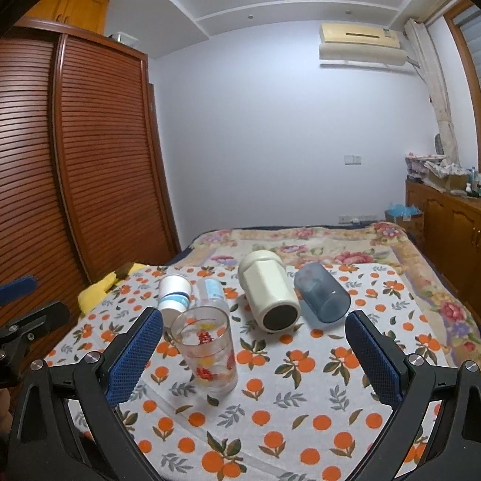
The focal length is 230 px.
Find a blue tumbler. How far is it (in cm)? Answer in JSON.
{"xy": [326, 298], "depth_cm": 32.7}
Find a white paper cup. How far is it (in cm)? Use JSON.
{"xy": [174, 286], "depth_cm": 39.5}
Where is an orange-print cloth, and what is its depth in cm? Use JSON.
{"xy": [302, 414], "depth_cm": 20.4}
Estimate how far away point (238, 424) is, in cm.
20.2
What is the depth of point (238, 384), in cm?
25.8
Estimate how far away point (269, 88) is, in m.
1.840
